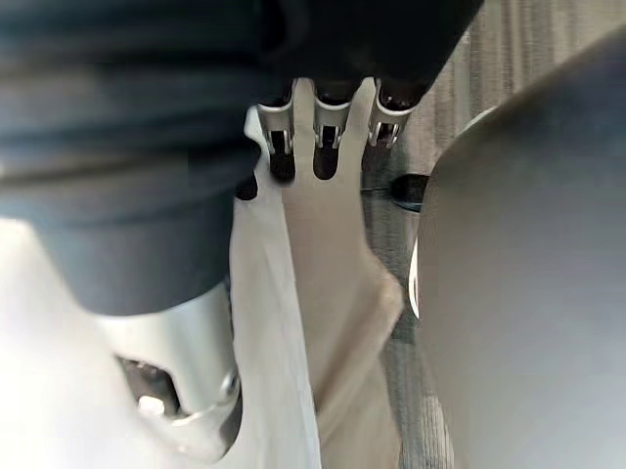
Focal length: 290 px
By how much does the camera's distance to the point at column 480, row 154 exceed its distance to the point at column 206, row 431? Give it in cm.
Roughly 6.6cm

Please compute the straight-line distance between the point at column 545, row 151 and the point at column 480, row 154. Give it in cm.
Roughly 2.8cm

Which one is closer to the lens, the point at column 559, row 296 or the point at column 151, row 313, in this image?
The point at column 151, row 313

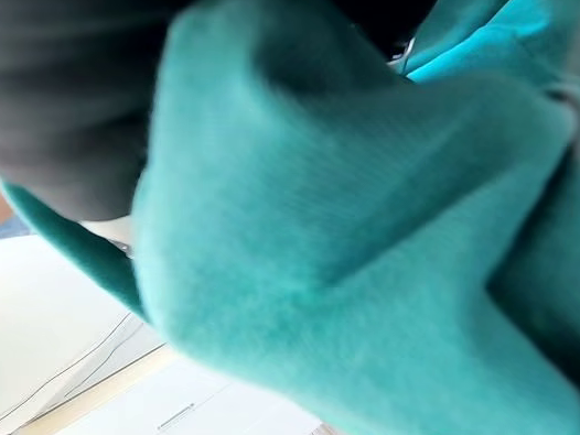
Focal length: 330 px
Please compute the straight-line distance between the point at column 322, row 381 and the point at column 248, row 356. Give it in cm.
Roughly 1.4cm

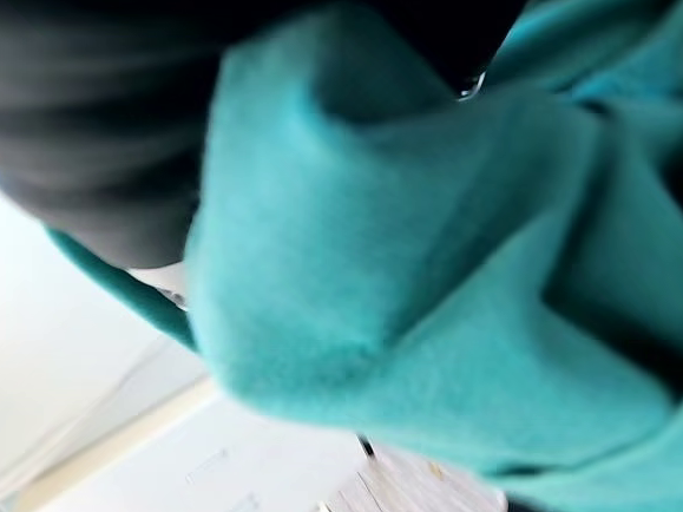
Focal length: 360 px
Please compute the straight-line distance between the point at column 398, row 241 and the point at column 584, row 386. Give it in cm.
Roughly 3.5cm

